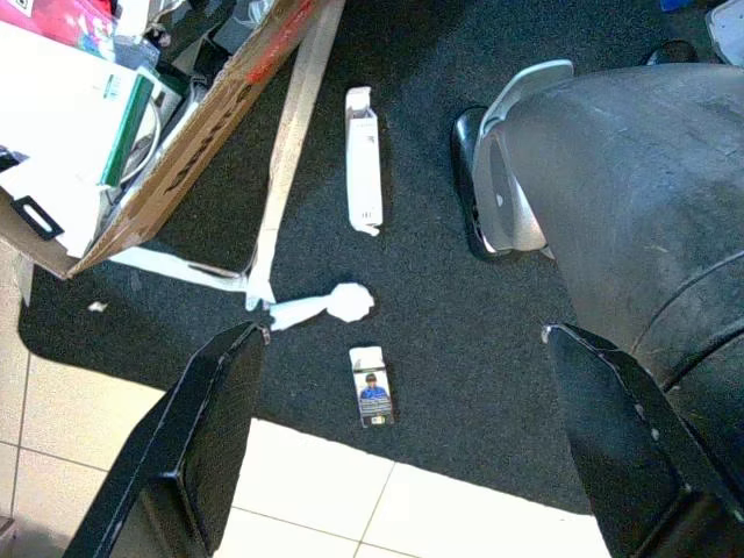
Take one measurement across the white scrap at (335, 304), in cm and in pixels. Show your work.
Physical span ≈ 14.4 cm
Endpoints: (270, 311), (373, 300)
Apparent span = √((373 − 270)² + (311 − 300)²) = 104 px
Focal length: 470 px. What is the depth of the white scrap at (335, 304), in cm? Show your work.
Distance from the camera = focal length × physical span ÷ apparent span = 470 × 14.4 ÷ 104 = 65.1 cm
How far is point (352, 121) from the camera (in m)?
0.55
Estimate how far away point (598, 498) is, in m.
0.09
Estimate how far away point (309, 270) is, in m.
0.63
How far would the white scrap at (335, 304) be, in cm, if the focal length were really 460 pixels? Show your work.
Distance from the camera = focal length × physical span ÷ apparent span = 460 × 14.4 ÷ 104 = 63.7 cm
